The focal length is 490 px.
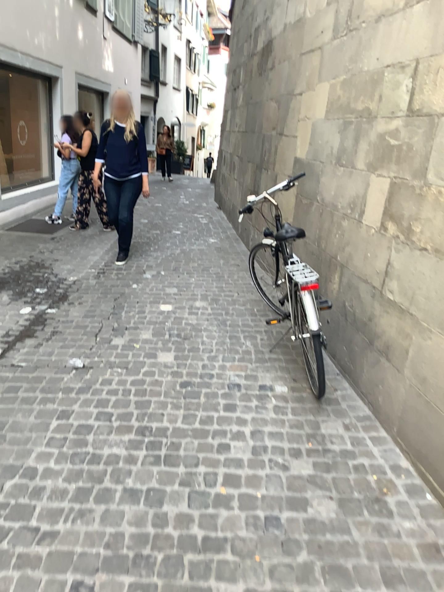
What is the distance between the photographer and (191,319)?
3.84 meters

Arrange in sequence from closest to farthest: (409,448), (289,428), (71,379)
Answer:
(409,448)
(289,428)
(71,379)

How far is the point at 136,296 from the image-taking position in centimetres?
429

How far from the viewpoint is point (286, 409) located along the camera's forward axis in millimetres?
2672

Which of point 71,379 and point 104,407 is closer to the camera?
point 104,407

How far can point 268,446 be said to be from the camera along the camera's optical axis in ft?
7.74

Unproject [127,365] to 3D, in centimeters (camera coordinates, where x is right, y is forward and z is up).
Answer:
(-60, 310, -48)

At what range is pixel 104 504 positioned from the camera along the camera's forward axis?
1966 mm

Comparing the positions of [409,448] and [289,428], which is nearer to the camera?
[409,448]

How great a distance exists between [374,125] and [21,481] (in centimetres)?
258

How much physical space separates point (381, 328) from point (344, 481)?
2.76 feet

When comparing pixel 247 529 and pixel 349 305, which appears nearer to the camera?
pixel 247 529

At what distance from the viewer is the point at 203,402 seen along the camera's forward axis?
8.90 ft

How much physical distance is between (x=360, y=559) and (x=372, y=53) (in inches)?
104

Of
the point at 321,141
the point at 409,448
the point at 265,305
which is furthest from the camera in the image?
the point at 265,305

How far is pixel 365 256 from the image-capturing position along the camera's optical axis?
112 inches

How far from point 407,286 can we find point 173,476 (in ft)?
4.65

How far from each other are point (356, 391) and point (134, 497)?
57.1 inches

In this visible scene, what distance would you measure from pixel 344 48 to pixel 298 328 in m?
1.92

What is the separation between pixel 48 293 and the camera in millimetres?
4281

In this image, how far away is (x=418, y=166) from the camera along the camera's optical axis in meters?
2.34

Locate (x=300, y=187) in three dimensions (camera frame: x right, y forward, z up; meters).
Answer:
(0.66, 4.05, 0.85)

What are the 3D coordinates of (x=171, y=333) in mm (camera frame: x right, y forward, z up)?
(-366, 3582, -319)
